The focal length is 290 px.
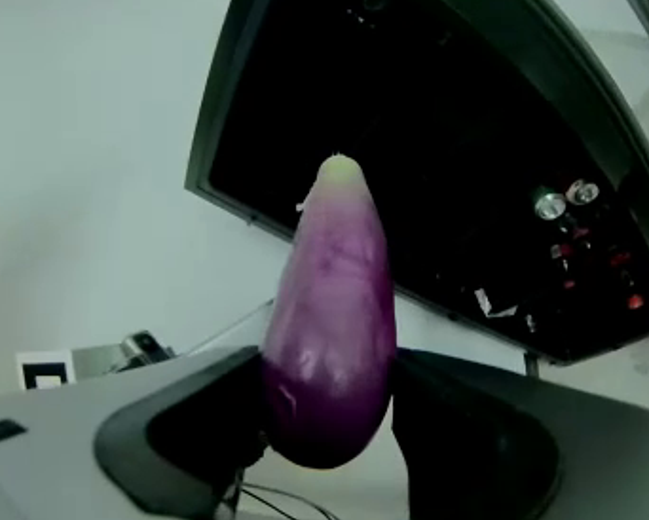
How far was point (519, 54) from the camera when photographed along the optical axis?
134mm

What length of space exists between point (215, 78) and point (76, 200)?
14.67 inches

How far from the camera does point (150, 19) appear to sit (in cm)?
61.9

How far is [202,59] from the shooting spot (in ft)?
2.237

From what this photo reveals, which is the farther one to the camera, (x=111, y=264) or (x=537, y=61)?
(x=111, y=264)

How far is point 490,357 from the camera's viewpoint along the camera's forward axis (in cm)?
66.1

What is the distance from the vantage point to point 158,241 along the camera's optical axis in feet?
1.488

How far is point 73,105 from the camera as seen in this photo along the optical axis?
0.450 m

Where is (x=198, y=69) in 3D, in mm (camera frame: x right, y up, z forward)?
(-363, 526, 663)

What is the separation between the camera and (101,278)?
38.5cm

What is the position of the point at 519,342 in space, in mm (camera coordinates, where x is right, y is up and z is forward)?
(456, -208, 603)

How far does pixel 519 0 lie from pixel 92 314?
0.565 metres

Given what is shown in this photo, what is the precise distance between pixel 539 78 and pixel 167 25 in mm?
985

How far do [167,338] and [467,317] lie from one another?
20.66 inches

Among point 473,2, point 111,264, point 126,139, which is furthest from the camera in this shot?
point 126,139

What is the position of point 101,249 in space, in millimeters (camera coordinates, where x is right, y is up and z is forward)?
(-359, 6, 400)

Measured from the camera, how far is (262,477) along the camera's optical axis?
37.6 cm

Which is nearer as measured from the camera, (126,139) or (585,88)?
(585,88)

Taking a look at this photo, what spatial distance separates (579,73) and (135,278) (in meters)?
0.565

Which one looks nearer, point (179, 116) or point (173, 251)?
point (173, 251)

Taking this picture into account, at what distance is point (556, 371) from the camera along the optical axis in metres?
0.713

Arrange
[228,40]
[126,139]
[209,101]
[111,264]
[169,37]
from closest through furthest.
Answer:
[228,40] < [209,101] < [111,264] < [126,139] < [169,37]

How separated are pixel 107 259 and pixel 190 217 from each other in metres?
0.163
